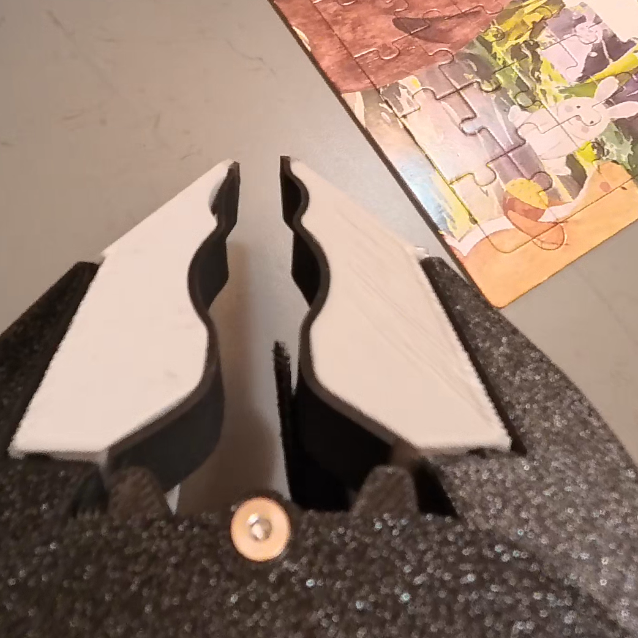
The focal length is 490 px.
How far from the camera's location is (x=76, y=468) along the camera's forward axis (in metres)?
0.06

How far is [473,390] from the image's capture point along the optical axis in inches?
3.02

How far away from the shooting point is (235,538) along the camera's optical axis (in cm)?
5.7

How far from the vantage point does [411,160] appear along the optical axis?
19.4 centimetres

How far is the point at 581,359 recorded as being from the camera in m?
0.19

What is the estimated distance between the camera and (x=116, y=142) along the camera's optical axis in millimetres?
169

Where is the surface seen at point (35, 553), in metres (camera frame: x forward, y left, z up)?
(0.053, 0.029, -0.023)

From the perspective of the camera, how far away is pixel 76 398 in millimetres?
70

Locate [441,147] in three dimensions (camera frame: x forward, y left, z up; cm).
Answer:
(19.9, -4.9, 7.3)

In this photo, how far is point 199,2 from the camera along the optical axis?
7.38 inches

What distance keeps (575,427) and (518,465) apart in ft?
0.04

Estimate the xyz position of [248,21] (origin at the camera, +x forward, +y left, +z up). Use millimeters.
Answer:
(191, 31, 130)

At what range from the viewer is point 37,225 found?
0.16m
